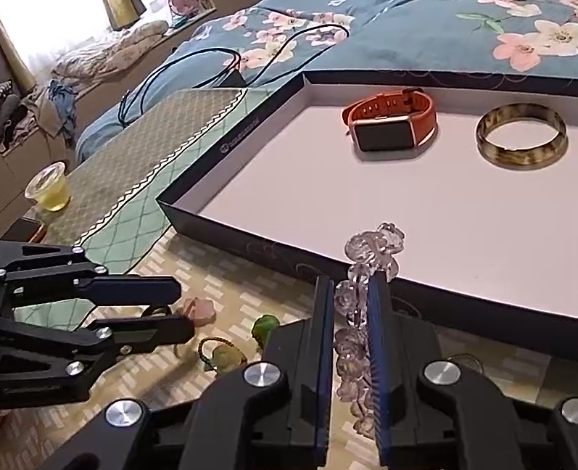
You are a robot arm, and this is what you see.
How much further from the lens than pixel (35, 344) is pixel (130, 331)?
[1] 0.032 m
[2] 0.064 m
1
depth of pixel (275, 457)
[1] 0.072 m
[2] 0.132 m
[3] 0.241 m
1
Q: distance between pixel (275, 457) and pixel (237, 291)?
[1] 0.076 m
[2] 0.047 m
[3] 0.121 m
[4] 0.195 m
4
